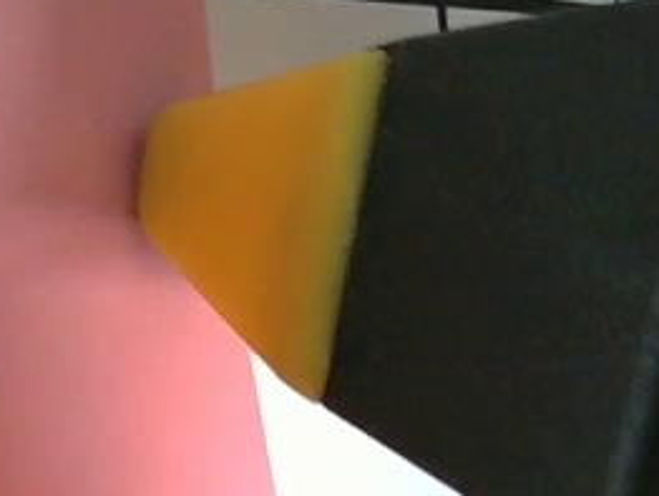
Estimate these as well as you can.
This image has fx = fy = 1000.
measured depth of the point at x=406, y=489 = 7.2in
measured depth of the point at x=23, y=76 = 4.6in
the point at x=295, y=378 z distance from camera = 4.0in
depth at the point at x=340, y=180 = 3.9in
